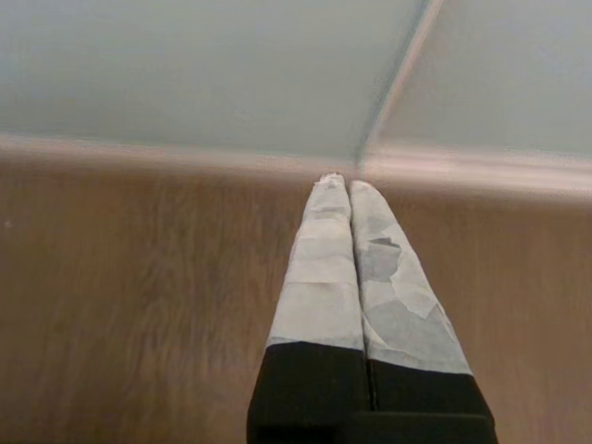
Okay, the spot at (521, 19) versus the door seen at (132, 41): which one's closer to the camera?
A) the door seen at (132, 41)
B) the spot at (521, 19)
B)
How far does the spot at (164, 332) lie from the point of view of this shot?
A) 1366 mm
B) 717 mm
C) 197 mm
D) 376 mm
B)
Let me know whether the spot at (275, 174) is farther from the camera than 300 mm.
A) Yes
B) No
A)
The spot at (195, 218) is how far from the camera?
A) 319 mm
B) 763 mm
C) 1180 mm
D) 494 mm
B)
Could you estimate how far the spot at (512, 432) is from the camera?
A) 366 mm
B) 2667 mm
C) 1376 mm
D) 710 mm
D)
